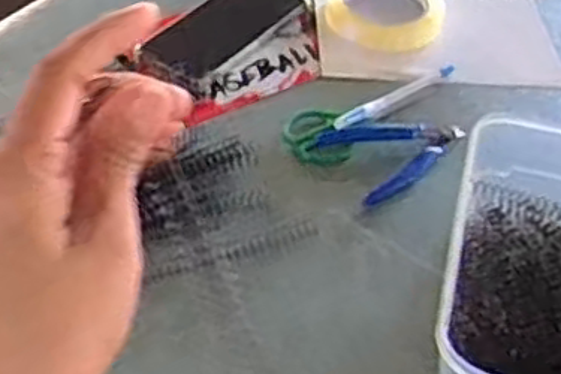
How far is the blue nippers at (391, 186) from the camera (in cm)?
69.5
